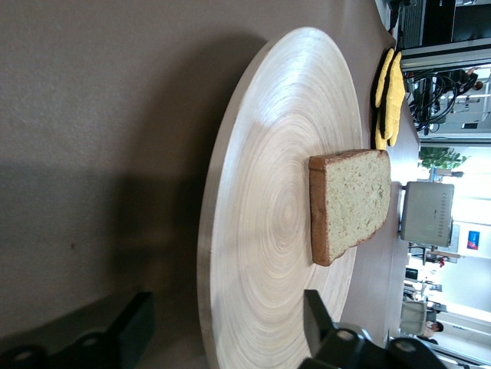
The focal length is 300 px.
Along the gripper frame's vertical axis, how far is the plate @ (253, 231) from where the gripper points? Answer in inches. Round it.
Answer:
up 1 inch
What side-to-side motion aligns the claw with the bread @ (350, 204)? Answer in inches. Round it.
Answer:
right 5 inches
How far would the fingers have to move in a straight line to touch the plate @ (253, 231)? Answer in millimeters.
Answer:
about 62 millimeters
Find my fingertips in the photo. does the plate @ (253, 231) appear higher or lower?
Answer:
higher
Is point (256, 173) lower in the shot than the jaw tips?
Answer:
no
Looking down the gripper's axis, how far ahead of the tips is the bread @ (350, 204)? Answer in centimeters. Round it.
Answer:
about 16 centimeters
